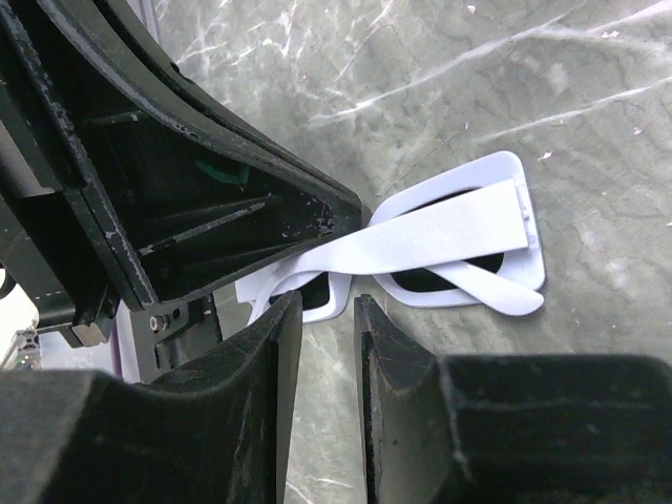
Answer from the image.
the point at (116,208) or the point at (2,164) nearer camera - the point at (2,164)
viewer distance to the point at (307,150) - 0.20 m
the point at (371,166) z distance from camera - 0.17 m
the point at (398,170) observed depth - 0.16 m
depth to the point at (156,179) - 0.13 m
